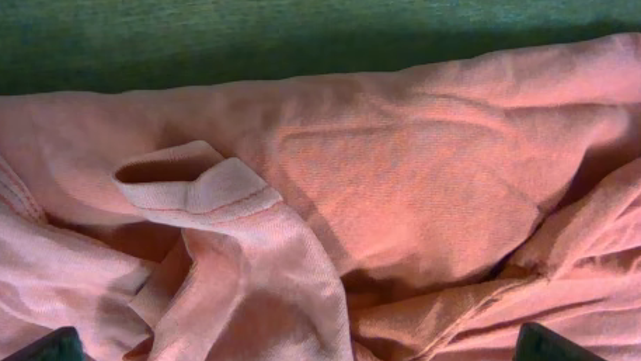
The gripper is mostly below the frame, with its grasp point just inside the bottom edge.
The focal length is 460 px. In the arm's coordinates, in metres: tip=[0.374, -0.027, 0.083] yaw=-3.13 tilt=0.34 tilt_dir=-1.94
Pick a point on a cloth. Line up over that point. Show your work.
Cloth: at (296, 239)
Going straight down, the gripper lands at: (277, 268)
Offset right in the picture ≈ 0.005 m
Offset up in the picture ≈ 0.012 m
Picture right, in the arm's axes = (cos(yaw), sin(yaw)) = (cos(-3.13), sin(-3.13)) = (-1.000, -0.012)
Picture up, in the arm's axes = (-sin(yaw), cos(yaw)) = (0.012, -1.000)
Move = offset right · picture right + offset up · picture up = 0.005 · (-1.000, -0.012) + 0.012 · (0.012, -1.000) = (-0.005, -0.012) m
Goal = tip + move = (0.374, -0.027) + (-0.005, -0.012) = (0.369, -0.039) m
Length of the move = √((-0.005)² + (-0.012)²) = 0.013 m
Lined up before the move (within 0.02 m)? 0.013 < 0.02, so yes
